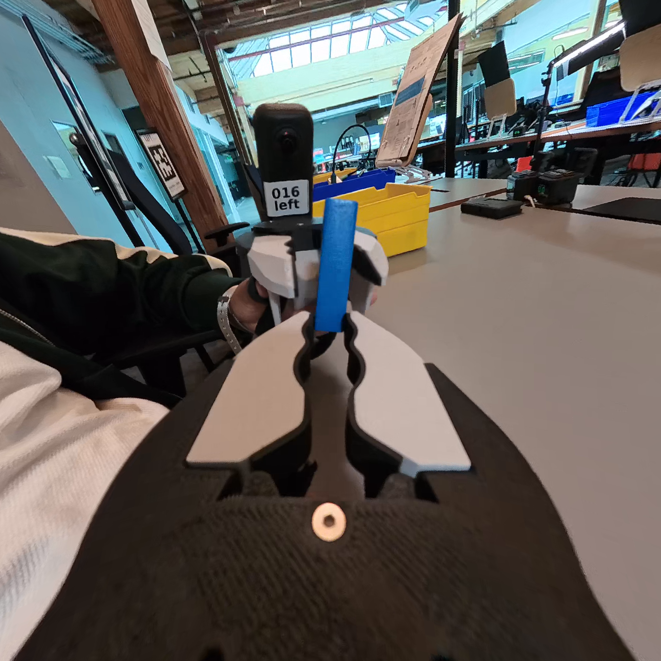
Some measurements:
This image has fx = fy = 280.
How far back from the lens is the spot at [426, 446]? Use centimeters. From the lens, the spot at [426, 446] is about 6.8 centimeters away.
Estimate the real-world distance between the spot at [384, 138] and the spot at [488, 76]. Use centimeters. The straight-line distance between the spot at [384, 138] and the spot at [488, 76] is 173.3 centimeters.
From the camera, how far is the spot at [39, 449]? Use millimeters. Measured from the camera, the spot at [39, 449] is 184 millimeters away.
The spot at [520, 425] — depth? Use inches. In this image, the depth of the spot at [520, 425] is roughly 7.6 inches.
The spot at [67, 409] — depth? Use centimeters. The depth of the spot at [67, 409] is 24.0 centimeters.
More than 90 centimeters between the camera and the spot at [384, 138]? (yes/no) yes
